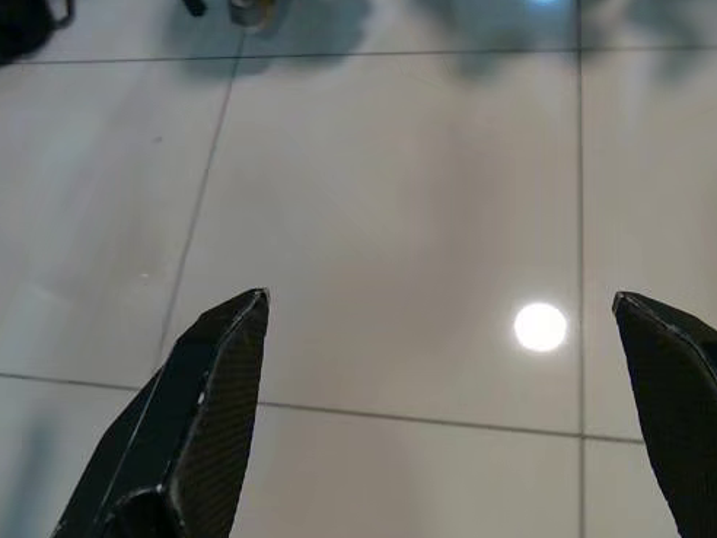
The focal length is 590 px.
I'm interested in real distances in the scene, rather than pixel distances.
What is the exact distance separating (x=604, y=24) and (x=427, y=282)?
0.538 meters

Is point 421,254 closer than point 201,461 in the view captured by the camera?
No

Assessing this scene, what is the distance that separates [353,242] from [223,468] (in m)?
0.806

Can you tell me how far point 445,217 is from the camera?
0.873 meters

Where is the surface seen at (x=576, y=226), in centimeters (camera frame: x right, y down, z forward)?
(31.8, -6.3, 83.4)

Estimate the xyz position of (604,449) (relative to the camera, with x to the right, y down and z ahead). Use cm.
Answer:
(31.3, 22.9, 74.1)

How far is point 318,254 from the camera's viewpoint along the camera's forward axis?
89.1 cm

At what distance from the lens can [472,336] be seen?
32.21 inches

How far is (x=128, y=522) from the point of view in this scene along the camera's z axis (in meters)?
0.068

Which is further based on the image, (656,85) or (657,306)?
(656,85)

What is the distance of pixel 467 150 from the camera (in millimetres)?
901

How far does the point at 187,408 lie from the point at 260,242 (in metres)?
0.850

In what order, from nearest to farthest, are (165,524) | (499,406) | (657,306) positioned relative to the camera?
(165,524), (657,306), (499,406)

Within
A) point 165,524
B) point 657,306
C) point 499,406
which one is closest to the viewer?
point 165,524

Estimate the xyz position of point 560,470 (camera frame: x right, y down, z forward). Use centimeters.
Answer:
(25.7, 25.4, 74.5)

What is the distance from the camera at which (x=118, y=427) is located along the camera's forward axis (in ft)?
0.251

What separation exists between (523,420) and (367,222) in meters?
0.359

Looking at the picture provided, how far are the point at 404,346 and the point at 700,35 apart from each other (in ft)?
2.245

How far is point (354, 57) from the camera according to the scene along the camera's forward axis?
101.1 centimetres

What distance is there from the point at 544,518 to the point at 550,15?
78.6 centimetres

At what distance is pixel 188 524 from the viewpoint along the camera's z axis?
2.88 inches

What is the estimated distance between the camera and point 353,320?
854 millimetres

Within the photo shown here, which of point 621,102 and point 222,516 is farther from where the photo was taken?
point 621,102
